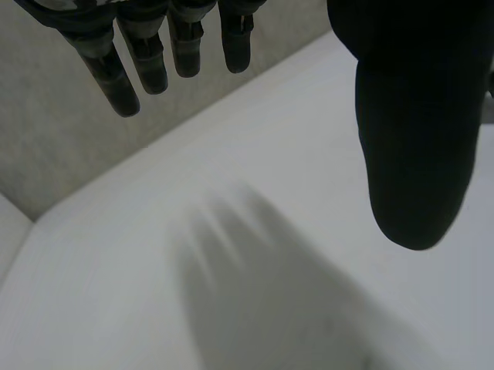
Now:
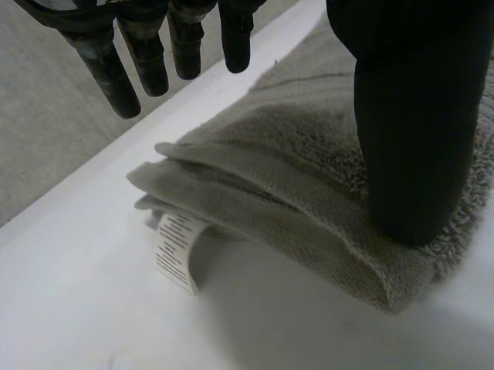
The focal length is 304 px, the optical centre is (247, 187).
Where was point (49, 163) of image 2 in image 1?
[208, 86]
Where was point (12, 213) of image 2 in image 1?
[176, 123]
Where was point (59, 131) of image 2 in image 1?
[220, 59]
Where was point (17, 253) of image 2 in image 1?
[190, 151]
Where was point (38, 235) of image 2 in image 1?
[206, 140]
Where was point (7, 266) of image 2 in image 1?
[184, 159]
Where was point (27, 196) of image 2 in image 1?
[188, 111]
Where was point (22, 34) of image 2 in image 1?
out of view
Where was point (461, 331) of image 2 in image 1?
out of view
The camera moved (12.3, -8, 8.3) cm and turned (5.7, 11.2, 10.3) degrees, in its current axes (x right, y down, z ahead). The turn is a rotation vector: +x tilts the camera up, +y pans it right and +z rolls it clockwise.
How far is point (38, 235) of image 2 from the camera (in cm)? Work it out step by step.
Same point in image 1: (206, 140)
Lens distortion: small
Corrected for the turn = (206, 140) rotated by (-5.7, -11.2, -10.3) degrees = (139, 183)
Parallax in x = 139 − 38 = 101 px
Pixels from centre = 139 − 247 = -108 px
Depth = (focal length × move right − pixels from centre × move ahead) ÷ parallax = (304 × 12.3 − (-108) × 8.3) ÷ 101 = (3739.2 − (-896.4)) ÷ 101 = 4635.6 ÷ 101 = 45.9 cm
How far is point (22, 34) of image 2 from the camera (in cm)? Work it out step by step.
Same point in image 1: out of view, so can't triangulate
Estimated depth ≈ 50.1 cm
